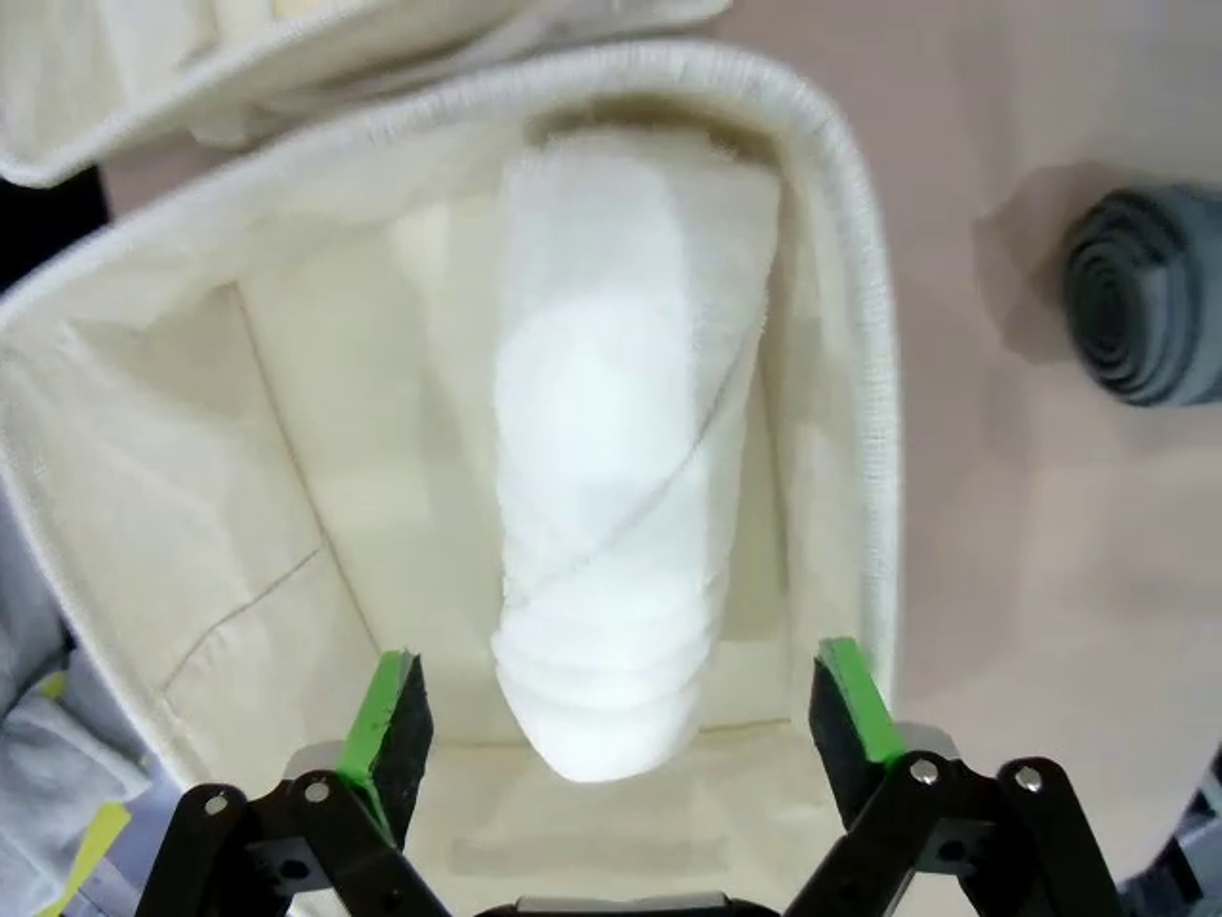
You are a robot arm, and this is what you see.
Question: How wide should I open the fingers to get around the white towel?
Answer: 7.3 cm

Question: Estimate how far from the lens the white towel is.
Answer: 18.8 cm

